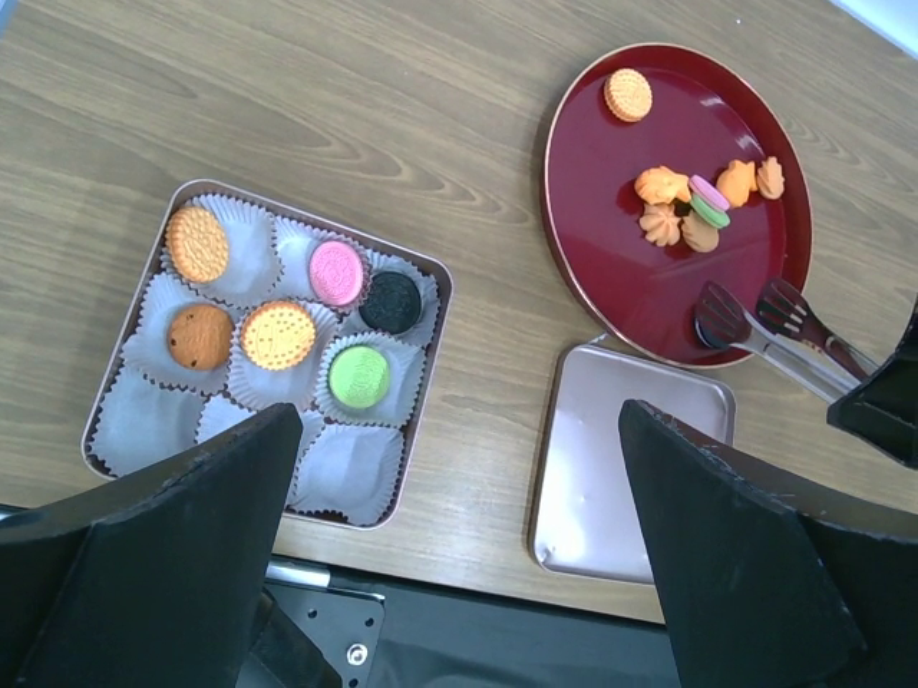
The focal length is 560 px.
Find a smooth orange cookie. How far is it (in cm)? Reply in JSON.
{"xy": [278, 333], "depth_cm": 36.7}
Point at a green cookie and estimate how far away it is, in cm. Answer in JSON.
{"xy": [359, 376], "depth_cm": 39.4}
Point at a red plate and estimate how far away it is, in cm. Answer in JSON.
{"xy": [709, 121], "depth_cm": 55.2}
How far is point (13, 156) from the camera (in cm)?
34.8
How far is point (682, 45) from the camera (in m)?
0.553
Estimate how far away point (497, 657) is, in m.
0.421
